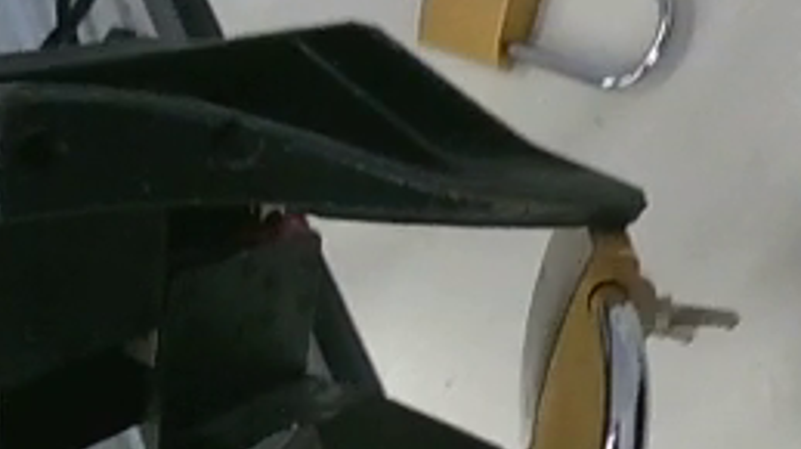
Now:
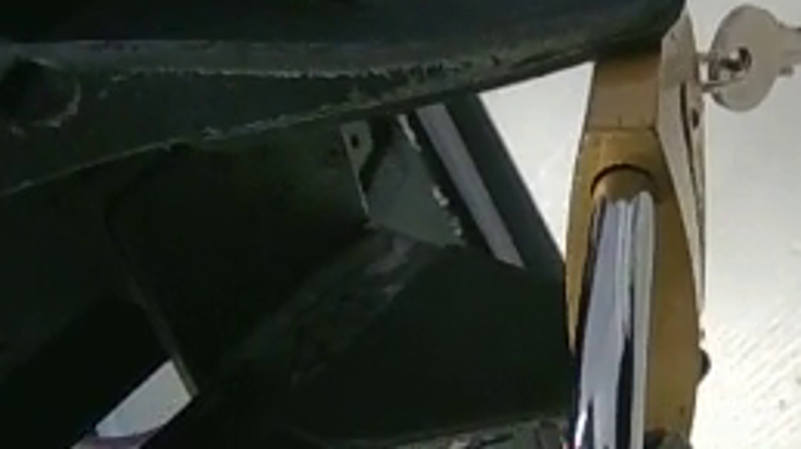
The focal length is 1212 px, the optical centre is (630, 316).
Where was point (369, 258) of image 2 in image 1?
[307, 392]
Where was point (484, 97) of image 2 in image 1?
[348, 304]
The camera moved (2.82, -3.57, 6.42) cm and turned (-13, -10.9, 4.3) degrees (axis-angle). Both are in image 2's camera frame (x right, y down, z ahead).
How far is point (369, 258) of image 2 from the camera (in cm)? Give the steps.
In image 1: (307, 392)
Lens distortion: small
Corrected for the turn = (307, 392) rotated by (13, 10.9, -4.3) degrees = (540, 132)
Disparity in x = 540 - 369 = 171 px
Pixels from centre = 540 - 630 = -90 px
Depth = (focal length · move right - pixels from centre · move ahead) / disparity = (1212 · 2.82 - (-90) · 6.42) / 171 = (3417.84 - (-577.8)) / 171 = 3995.64 / 171 = 23.4 cm
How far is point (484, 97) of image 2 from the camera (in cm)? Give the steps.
In image 1: (348, 304)
Lens distortion: small
Corrected for the turn = (348, 304) rotated by (13, 10.9, -4.3) degrees = (569, 40)
Disparity in x = 569 - 484 = 85 px
Pixels from centre = 569 - 630 = -61 px
Depth = (focal length · move right - pixels from centre · move ahead) / disparity = (1212 · 2.82 - (-61) · 6.42) / 85 = (3417.84 - (-391.62)) / 85 = 3809.46 / 85 = 44.8 cm
